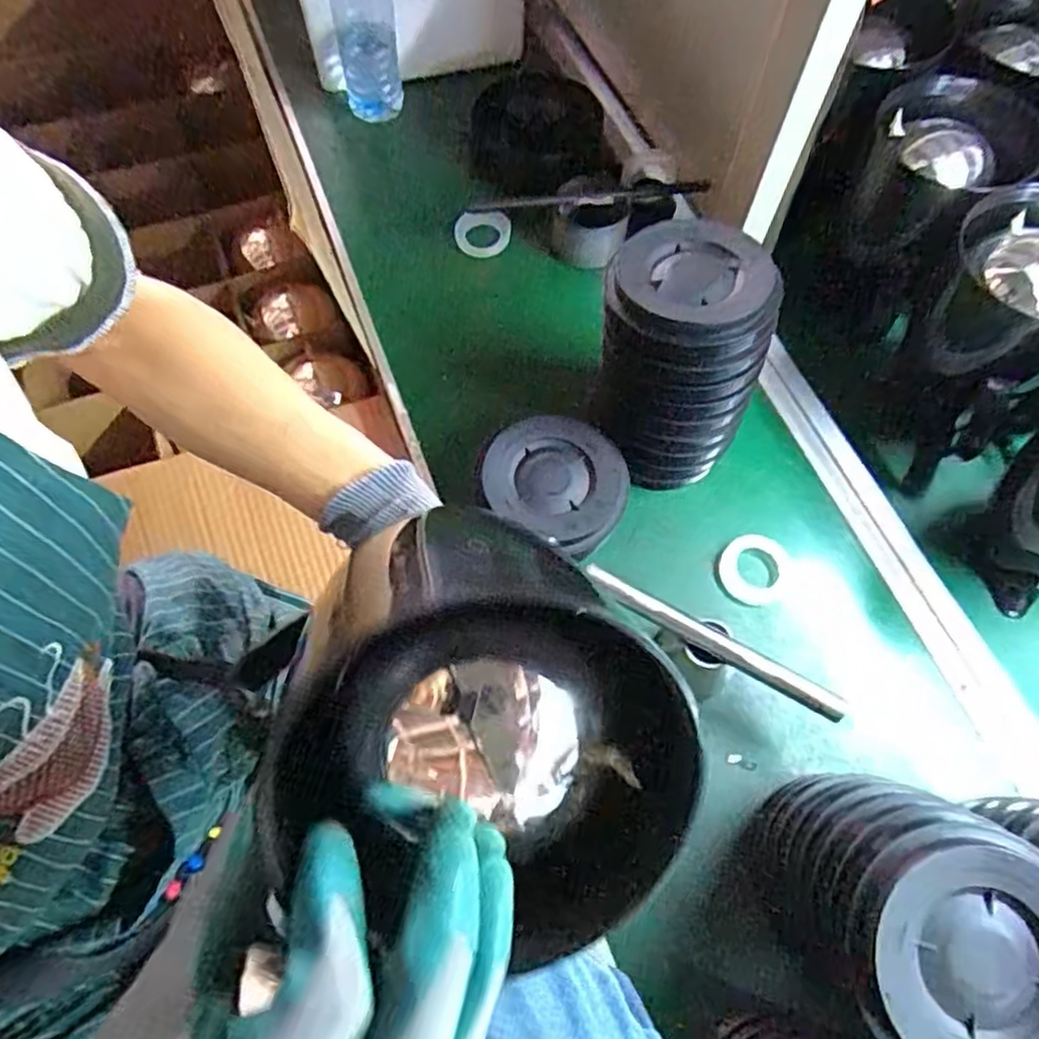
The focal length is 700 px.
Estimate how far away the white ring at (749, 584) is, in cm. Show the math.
Opposite edges: (750, 533), (751, 607)
Real size ≈ 6.1 cm
Size in pixels = √((751 - 750)² + (607 - 533)²) = 74 px
Depth = focal length · real size / size in pixels = 700 · 6.1 / 74 = 57.7 cm
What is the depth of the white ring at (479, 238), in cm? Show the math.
Opposite edges: (453, 234), (511, 234)
Real size ≈ 6.1 cm
Size in pixels = 511 - 453 = 58 px
Depth = focal length · real size / size in pixels = 700 · 6.1 / 58 = 73.6 cm
